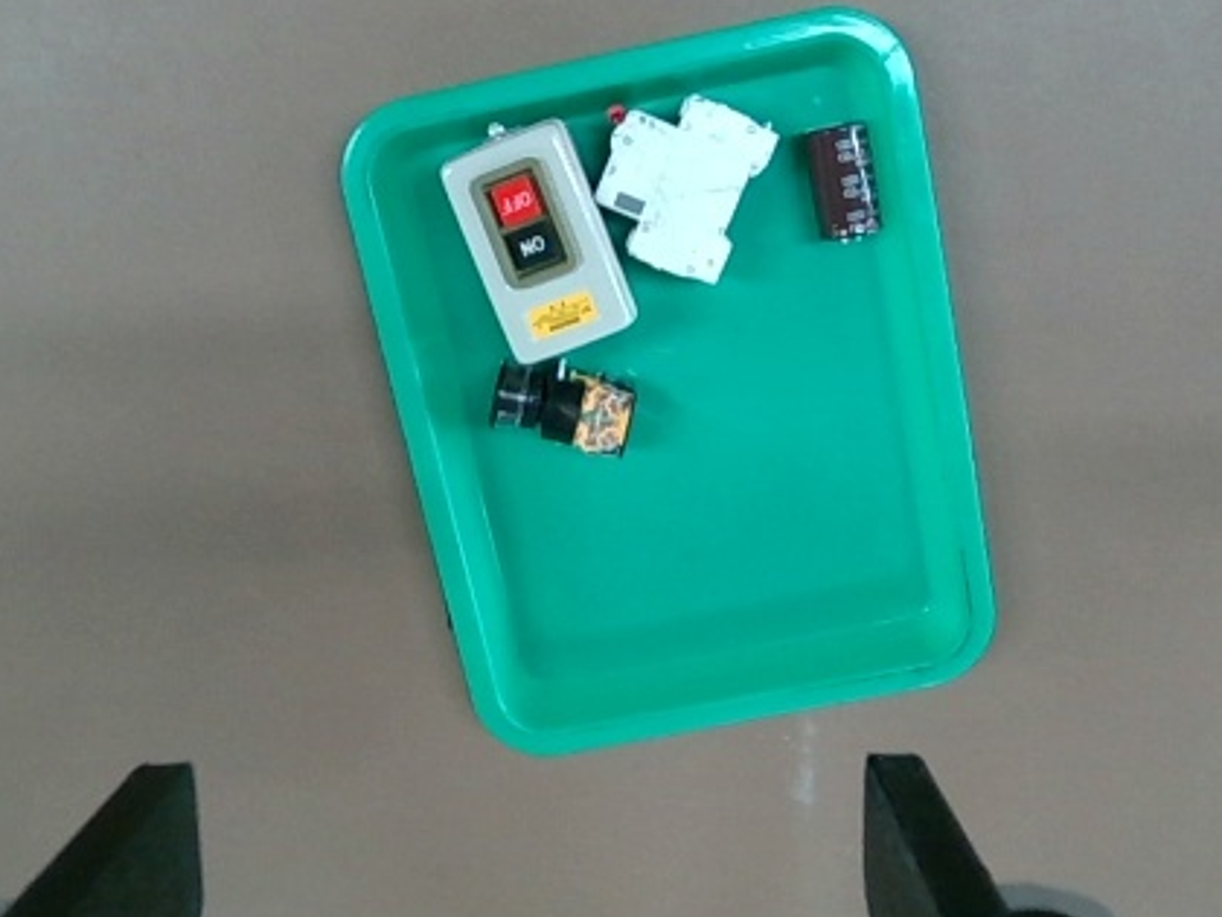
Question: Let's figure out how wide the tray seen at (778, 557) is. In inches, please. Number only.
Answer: 10.4

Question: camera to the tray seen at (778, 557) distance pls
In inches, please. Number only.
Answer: 22.7

